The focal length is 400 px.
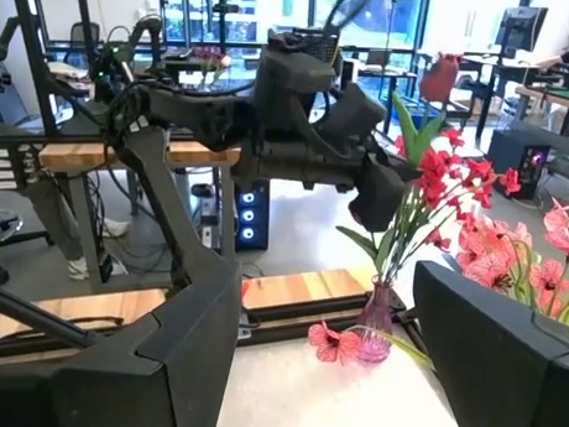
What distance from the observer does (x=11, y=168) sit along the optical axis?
5.253 feet

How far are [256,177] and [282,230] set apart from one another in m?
2.315

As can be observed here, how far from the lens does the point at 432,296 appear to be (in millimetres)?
94

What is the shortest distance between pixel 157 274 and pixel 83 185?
2.053 ft

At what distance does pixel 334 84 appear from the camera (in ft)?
1.307

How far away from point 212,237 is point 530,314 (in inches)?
80.55

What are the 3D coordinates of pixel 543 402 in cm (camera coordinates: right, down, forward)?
(4.0, 2.9, 5.9)

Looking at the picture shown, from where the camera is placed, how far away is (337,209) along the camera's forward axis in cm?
305.6

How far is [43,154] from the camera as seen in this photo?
1.516 m

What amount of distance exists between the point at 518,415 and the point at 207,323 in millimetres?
55

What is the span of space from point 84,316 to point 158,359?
776mm

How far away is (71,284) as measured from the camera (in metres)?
2.069

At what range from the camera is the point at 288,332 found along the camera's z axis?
710 mm

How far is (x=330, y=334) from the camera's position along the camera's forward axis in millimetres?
279

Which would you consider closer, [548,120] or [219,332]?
[219,332]

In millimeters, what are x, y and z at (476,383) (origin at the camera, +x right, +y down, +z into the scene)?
(38, 33, 76)

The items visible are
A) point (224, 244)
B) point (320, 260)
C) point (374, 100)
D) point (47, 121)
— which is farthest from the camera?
point (320, 260)

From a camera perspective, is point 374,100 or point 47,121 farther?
point 47,121

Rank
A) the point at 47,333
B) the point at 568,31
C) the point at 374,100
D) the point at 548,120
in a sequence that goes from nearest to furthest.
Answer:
the point at 374,100
the point at 47,333
the point at 548,120
the point at 568,31

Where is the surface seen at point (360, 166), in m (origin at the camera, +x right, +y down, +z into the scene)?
(0.080, -0.049, 0.420)

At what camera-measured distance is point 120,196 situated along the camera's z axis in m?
2.893

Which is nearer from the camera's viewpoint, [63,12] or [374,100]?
[374,100]

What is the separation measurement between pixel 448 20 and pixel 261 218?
12.840 feet
